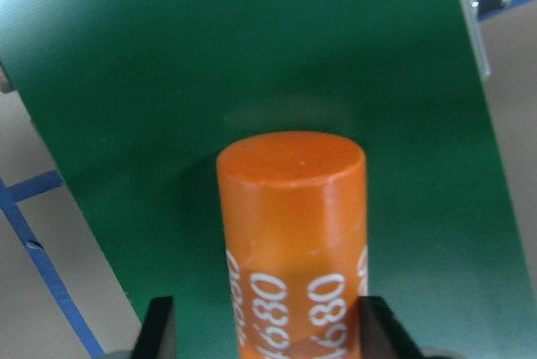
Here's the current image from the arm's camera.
sideways offset of the cylinder from fingertips: right: 0.7 cm
